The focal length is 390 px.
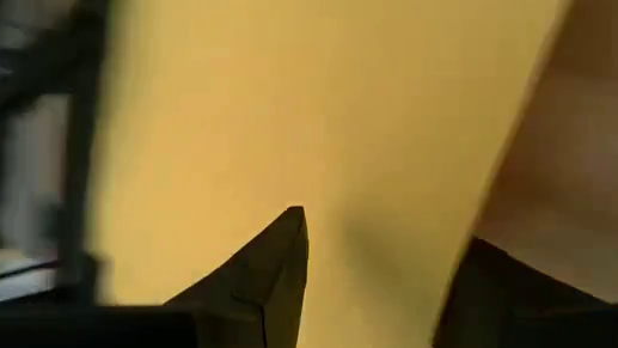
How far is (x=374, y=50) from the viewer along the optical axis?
0.111m

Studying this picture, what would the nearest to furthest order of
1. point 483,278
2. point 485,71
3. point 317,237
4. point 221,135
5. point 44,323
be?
point 44,323 < point 483,278 < point 485,71 < point 317,237 < point 221,135

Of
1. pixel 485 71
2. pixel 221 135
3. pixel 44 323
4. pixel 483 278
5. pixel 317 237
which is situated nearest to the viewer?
pixel 44 323

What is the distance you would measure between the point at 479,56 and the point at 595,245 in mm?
48

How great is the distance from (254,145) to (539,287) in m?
0.113

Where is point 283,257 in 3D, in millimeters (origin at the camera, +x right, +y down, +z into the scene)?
(-5, 16, 74)

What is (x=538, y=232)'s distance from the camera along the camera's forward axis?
8.5 centimetres

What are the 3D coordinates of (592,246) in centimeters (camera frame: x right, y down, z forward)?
(5.9, 1.5, 7.8)

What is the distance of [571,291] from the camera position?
0.060 m

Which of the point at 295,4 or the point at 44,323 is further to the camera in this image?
the point at 295,4

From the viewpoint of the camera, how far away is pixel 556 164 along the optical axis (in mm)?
81

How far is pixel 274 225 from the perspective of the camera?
91mm

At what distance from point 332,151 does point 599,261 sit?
0.245ft

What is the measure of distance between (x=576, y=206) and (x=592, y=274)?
0.014 meters

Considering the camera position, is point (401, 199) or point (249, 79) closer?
point (401, 199)

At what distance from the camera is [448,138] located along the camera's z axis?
3.82 inches

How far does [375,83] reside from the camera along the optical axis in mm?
112

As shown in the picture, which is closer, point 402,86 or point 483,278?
point 483,278

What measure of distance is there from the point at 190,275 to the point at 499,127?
158 mm

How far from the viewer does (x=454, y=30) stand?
0.308ft

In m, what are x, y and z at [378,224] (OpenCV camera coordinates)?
(0.020, 0.014, 0.112)

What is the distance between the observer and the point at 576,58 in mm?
76
